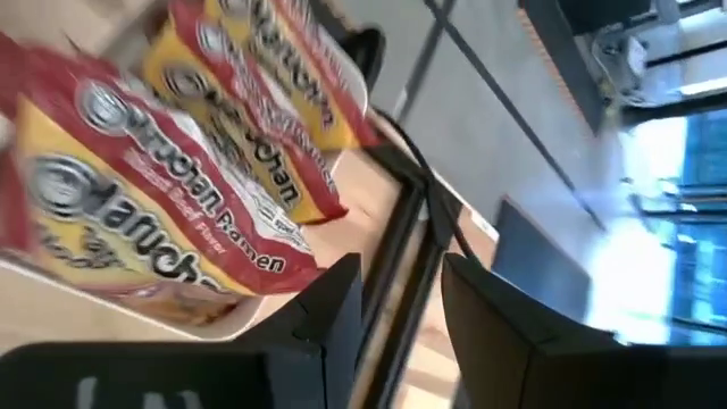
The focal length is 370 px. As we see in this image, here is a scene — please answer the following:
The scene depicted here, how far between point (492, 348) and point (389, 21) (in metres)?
1.618

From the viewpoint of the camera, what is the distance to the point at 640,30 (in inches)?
102.87

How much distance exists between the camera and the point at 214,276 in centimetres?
13.5

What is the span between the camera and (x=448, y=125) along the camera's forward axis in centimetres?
172.4

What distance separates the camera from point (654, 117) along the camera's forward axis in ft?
10.384

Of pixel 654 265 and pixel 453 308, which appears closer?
pixel 453 308

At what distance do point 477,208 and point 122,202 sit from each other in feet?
6.105

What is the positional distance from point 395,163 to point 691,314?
4.316 metres

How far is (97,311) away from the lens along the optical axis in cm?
22.0

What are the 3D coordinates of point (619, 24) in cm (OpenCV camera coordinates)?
(186.0, -135.0, 268.4)

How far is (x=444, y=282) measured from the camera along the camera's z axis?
0.336ft

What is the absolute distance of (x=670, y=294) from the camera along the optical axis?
3.527m

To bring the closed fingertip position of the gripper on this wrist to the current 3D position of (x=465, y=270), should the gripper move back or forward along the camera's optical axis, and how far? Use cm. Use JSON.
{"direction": "back", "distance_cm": 1.8}

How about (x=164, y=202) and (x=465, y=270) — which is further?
(x=164, y=202)

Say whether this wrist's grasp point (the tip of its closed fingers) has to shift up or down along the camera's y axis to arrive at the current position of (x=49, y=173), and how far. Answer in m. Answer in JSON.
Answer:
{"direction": "up", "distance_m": 0.029}

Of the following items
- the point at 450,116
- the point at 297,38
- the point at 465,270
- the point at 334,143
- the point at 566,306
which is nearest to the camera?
the point at 465,270

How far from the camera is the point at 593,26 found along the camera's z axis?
8.390ft

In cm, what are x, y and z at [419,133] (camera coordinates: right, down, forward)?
(22.2, -31.7, 159.7)

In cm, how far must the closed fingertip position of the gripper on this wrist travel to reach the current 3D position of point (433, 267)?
29.2

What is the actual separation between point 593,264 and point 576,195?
0.623 meters

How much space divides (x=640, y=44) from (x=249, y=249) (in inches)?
160.02

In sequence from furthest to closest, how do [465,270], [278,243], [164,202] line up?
1. [278,243]
2. [164,202]
3. [465,270]

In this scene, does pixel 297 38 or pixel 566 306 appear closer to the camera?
pixel 297 38

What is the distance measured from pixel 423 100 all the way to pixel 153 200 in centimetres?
158.8

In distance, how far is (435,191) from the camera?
401mm

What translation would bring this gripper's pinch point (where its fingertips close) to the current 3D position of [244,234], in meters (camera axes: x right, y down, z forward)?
(-0.058, -0.008, 0.030)

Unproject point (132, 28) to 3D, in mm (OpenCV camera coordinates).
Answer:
(-154, -116, 236)
